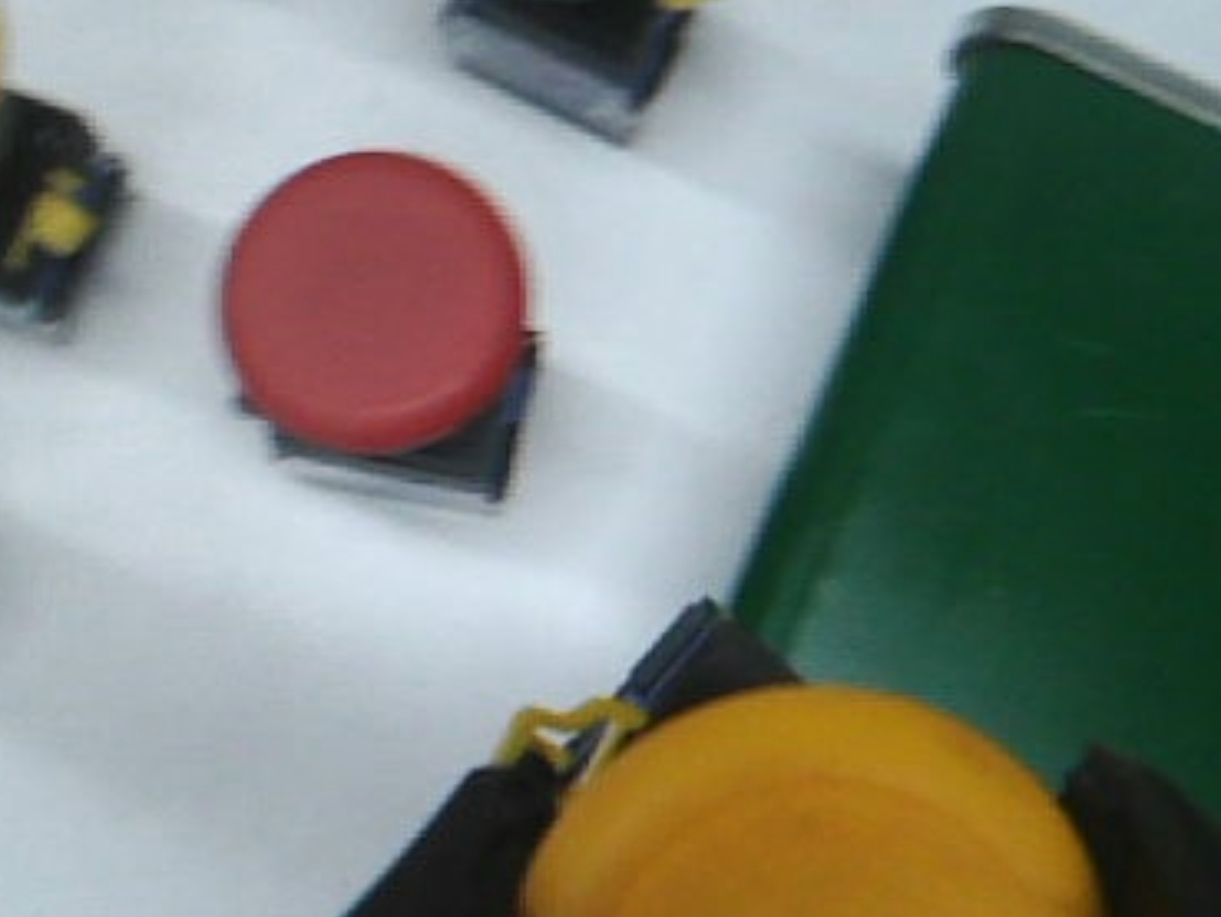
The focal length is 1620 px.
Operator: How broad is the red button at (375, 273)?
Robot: Approx. 3.7 cm
